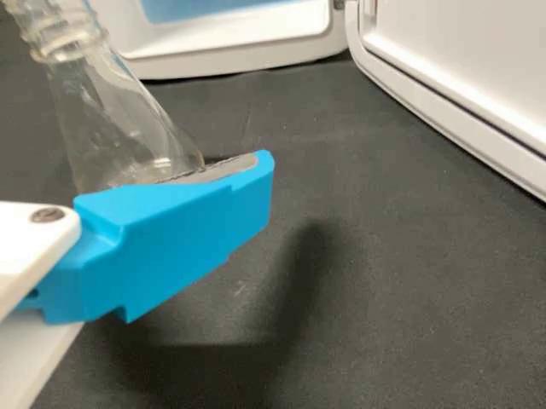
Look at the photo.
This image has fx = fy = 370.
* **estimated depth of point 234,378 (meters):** 0.159
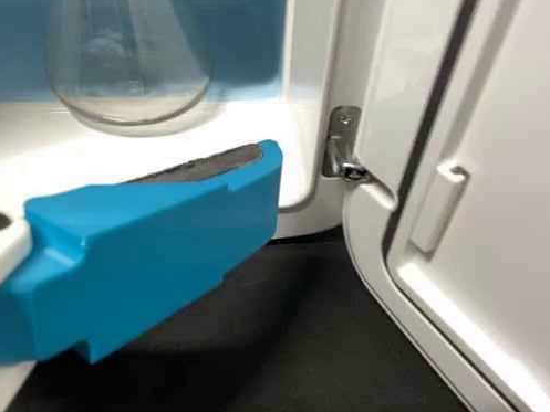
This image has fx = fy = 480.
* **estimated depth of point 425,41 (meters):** 0.140
